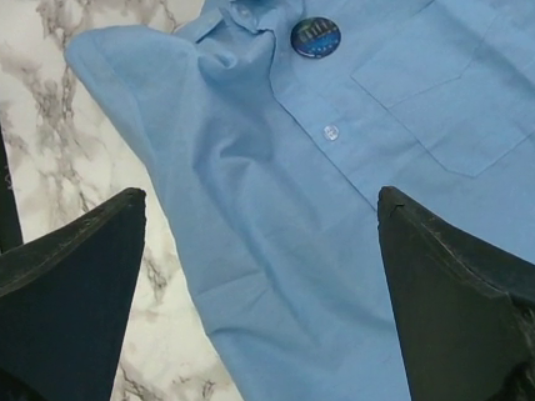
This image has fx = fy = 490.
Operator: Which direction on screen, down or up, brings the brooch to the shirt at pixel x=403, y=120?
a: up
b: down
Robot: b
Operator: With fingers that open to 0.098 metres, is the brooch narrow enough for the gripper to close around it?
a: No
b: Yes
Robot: b
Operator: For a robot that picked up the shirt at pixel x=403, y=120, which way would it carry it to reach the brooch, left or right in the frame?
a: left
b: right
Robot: a
